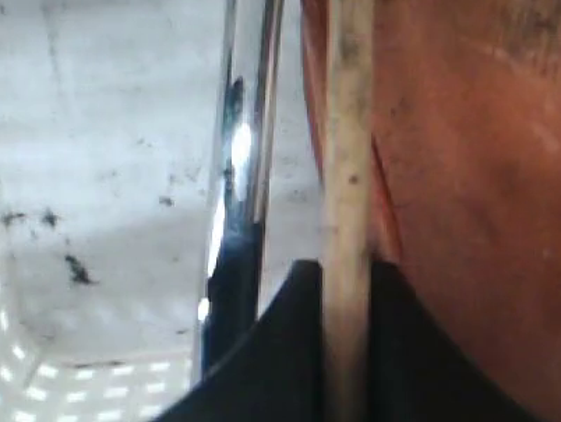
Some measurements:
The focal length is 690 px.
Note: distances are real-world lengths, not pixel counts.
[request] How far from pixel (10,168) is pixel (106,164)?
[reply] 2.2 cm.
[request] How far is pixel (10,168) from me, looking through this camera?
[reply] 16.9 cm.
[request] Tell me the distance between the camera and pixel (201,296).
[reply] 18.3 cm.
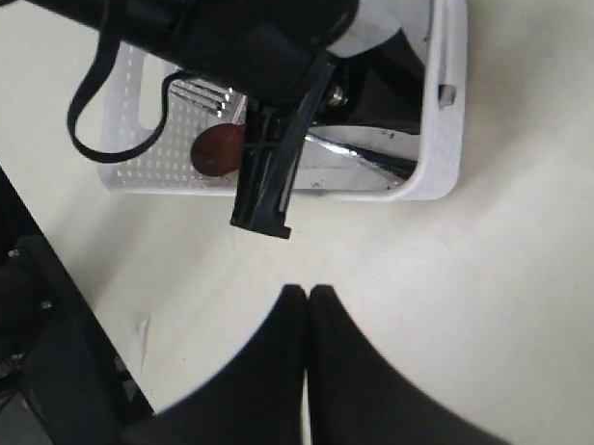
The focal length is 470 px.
[request] How far from pixel (148,259) is pixel (37,49)?
[reply] 28.9 cm.
[request] How far is the knife at (363,154) from me, looking through this camera?
[reply] 31.8 cm.
[request] Tell me the distance between the camera and the fork at (194,92).
[reply] 37.5 cm.
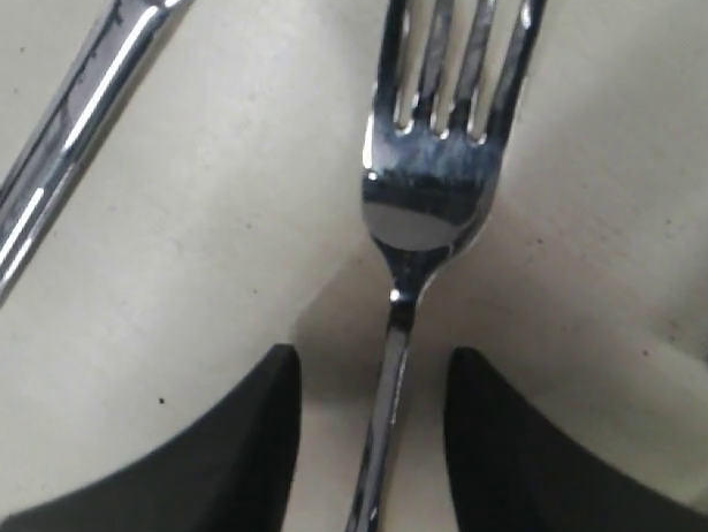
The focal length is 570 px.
[request] How far from the fork at (429,189) is pixel (453,464)?
[reply] 5.3 cm.
[request] How far is pixel (453,464) from me, looking through this camera?
[reply] 11.1 cm.
[request] Tell me the distance between the camera and pixel (606,396).
[reply] 11.9 cm.
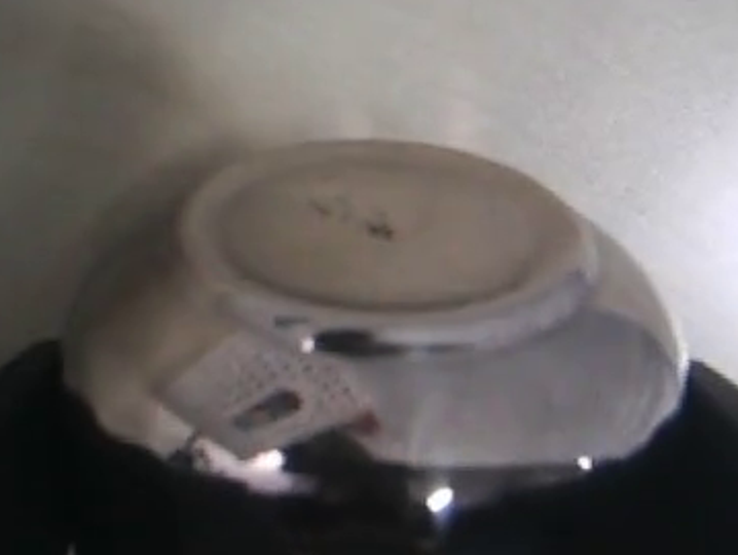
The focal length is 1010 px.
[request] How far from pixel (33,128) is pixel (235,521)?
[reply] 5.8 cm.
[request] How far is pixel (70,418) from me, looking through this camera?
[reply] 11.0 cm.
[request] Tell me the distance between the camera and pixel (33,128).
[reply] 11.9 cm.
